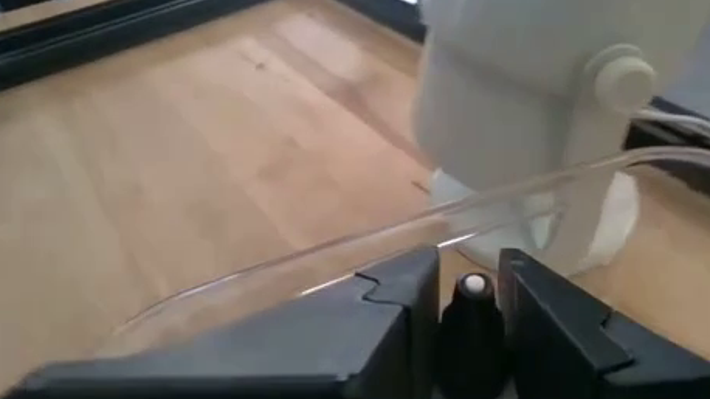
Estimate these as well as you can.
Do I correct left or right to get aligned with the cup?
right
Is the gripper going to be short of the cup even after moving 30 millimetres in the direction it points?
yes
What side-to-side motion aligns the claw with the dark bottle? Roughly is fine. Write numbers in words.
two millimetres to the left
